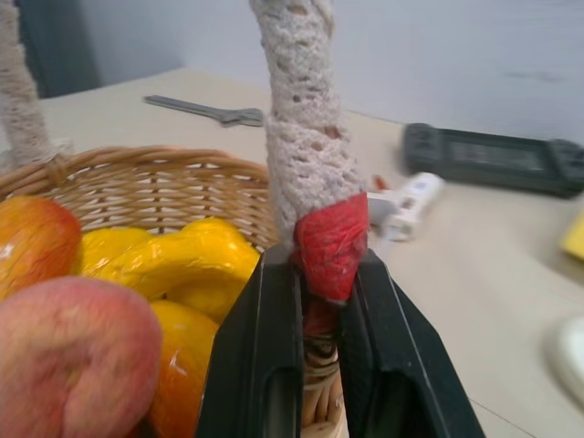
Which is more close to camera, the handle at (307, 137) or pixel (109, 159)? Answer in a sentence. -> Between the handle at (307, 137) and pixel (109, 159), the one more in the foreground is the handle at (307, 137).
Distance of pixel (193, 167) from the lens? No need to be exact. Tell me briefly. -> The camera's distance to pixel (193, 167) comes out to 234 millimeters.
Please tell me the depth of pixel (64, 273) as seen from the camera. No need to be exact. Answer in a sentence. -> In this image, the depth of pixel (64, 273) is roughly 168 millimeters.
